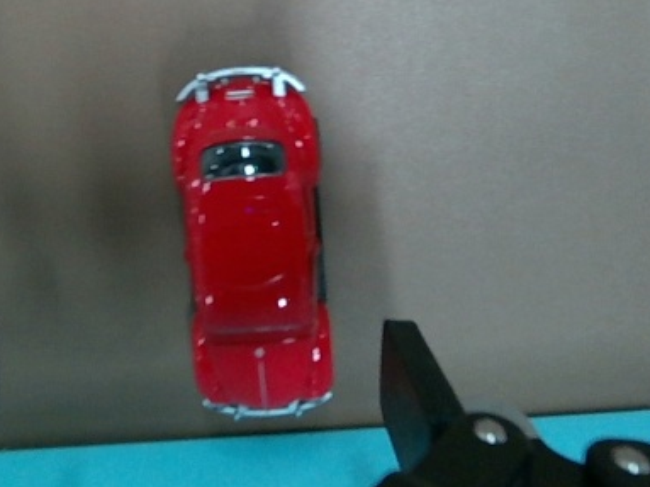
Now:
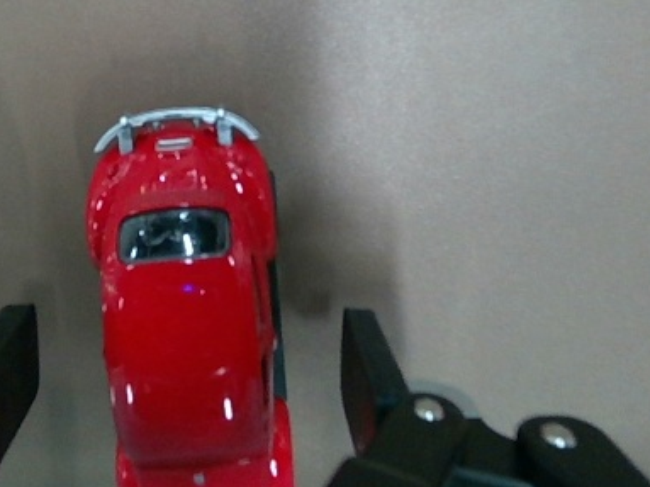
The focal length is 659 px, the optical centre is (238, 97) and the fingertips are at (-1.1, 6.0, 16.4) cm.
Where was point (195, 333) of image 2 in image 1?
[257, 237]
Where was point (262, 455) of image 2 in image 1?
[308, 336]
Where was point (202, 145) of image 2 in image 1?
[262, 95]
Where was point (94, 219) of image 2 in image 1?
[178, 151]
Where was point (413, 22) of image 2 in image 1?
[429, 0]
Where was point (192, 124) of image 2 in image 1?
[253, 79]
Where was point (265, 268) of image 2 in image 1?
[311, 187]
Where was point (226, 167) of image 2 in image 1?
[280, 113]
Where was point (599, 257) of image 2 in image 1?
[583, 191]
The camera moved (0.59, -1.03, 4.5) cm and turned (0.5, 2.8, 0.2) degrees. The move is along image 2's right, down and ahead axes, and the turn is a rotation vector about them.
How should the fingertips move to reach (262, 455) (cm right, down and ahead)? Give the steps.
Match in image 1: (308, 336)
Lens distortion: small
With the camera's turn undone = (308, 336) rotated by (-0.5, -2.8, -0.2) degrees = (277, 341)
Shift in y = 341 - 455 = -114 px
Pixels from centre = 341 - 97 = 244 px
Depth = (focal length × move down - pixels from centre × move ahead) / shift = (659 × (-1.03) - 244 × 4.5) / (-114) = (-678.77 - 1098) / (-114) = -1776.77 / (-114) = 15.6 cm
Right of the camera = (x - centre x) × depth / focal length = (262 - 238) × 15.6 / 659 = 0.6 cm
Down from the camera = (y - centre y) × depth / focal length = (455 - 97) × 15.6 / 659 = 8.5 cm
Offset = (right, down, depth) - fingertips = (0.6, 8.5, 15.6) - (-1.1, 6.0, 16.4) = (1.7, 2.5, -0.8) cm
Between the fingers? no
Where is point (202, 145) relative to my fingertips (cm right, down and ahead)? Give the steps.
Match in image 1: (262, 95)
Lens distortion: small
With the camera's turn undone = (262, 95) rotated by (-0.5, -2.8, -0.2) degrees = (230, 101)
Shift in y = 101 - 145 = -44 px
Pixels from centre = 101 - 97 = 4 px
Depth = (focal length × move down - pixels from centre × move ahead) / shift = (659 × (-1.03) - 4 × 4.5) / (-44) = (-678.77 - 18) / (-44) = -696.77 / (-44) = 15.8 cm
Right of the camera = (x - centre x) × depth / focal length = (202 - 238) × 15.8 / 659 = -0.9 cm
Down from the camera = (y - centre y) × depth / focal length = (145 - 97) × 15.8 / 659 = 1.2 cm
Offset = (right, down, depth) - fingertips = (-0.9, 1.2, 15.8) - (-1.1, 6.0, 16.4) = (0.2, -4.8, -0.6) cm
Between the fingers? no
